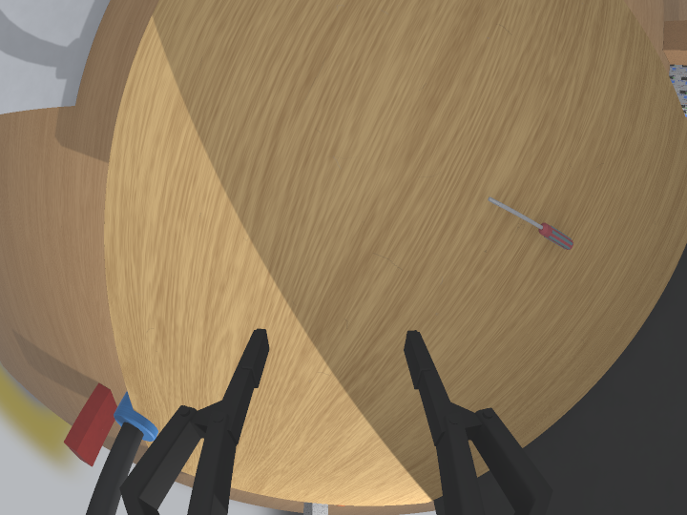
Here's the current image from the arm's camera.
How far does the screwdriver at <542, 227> lie from the point of view of this shot? Use a full sentence.

Along the camera's viewing axis, the screwdriver at <542, 227> is 18.8 centimeters out.

What is the direct line distance between the screwdriver at <542, 227> and the surface at <215, 263>? Use a full sentence.

The screwdriver at <542, 227> and the surface at <215, 263> are 27.4 centimeters apart.

Could you estimate how much farther the surface at <469, 310> is from the camera than the surface at <275, 114>? Use a full sentence.

Compared with the surface at <275, 114>, the surface at <469, 310> is farther from the lens by 7.5 centimeters.

